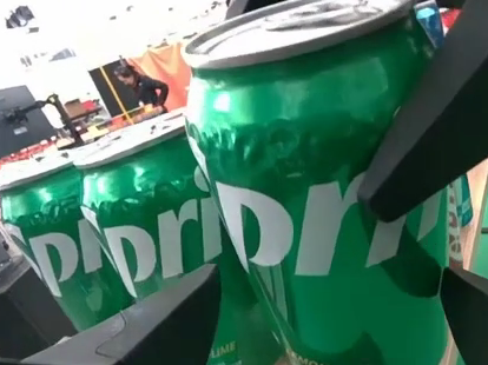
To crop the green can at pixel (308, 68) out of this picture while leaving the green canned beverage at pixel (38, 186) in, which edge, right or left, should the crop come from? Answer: Right
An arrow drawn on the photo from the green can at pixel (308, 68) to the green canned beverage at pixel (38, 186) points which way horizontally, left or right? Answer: Left
